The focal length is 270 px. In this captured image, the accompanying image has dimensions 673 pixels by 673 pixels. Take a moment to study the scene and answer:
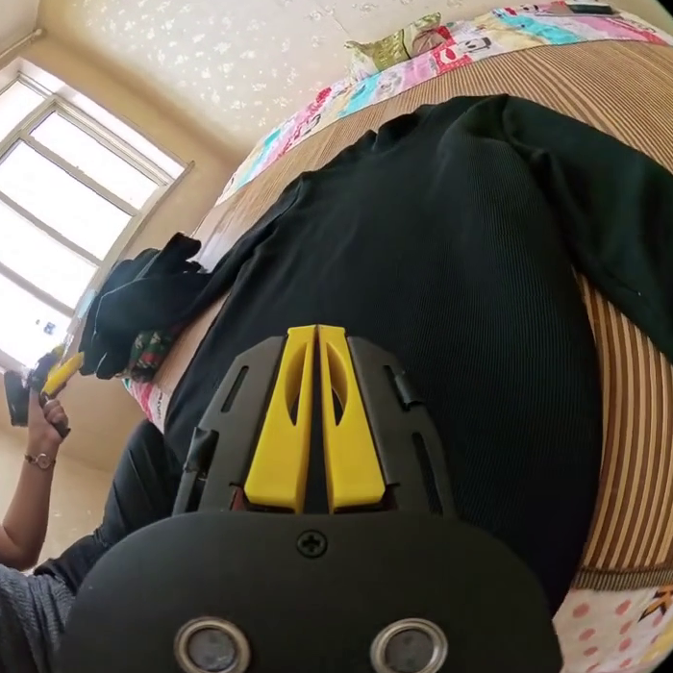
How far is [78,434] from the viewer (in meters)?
1.317

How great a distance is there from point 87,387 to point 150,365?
4.856 feet

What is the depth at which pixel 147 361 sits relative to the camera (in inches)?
26.04

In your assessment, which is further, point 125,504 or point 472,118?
point 125,504

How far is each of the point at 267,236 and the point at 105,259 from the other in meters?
1.999

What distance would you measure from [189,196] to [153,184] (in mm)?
466

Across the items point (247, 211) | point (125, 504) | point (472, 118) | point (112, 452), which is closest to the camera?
point (472, 118)

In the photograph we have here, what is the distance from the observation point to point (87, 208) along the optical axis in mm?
1460

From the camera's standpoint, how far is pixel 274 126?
172.8cm

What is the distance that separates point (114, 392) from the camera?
1559 millimetres

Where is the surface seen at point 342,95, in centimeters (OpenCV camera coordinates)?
(6.2, -122.4, 105.0)

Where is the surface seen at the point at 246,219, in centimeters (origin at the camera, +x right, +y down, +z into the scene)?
(-30.3, -40.2, 83.7)

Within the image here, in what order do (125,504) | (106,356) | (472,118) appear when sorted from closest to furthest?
(472,118), (125,504), (106,356)

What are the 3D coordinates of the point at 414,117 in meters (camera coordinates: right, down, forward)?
(0.161, -0.418, 0.409)

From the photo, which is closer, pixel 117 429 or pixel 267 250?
pixel 267 250

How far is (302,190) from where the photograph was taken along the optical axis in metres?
0.541

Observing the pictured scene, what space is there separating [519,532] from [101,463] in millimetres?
2473

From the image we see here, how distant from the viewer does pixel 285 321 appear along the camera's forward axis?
371 mm

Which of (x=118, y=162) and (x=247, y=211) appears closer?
(x=247, y=211)

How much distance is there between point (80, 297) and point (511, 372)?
2486 mm

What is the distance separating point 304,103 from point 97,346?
200.3 centimetres

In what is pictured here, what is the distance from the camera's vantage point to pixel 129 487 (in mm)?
442

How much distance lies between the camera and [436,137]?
0.340m
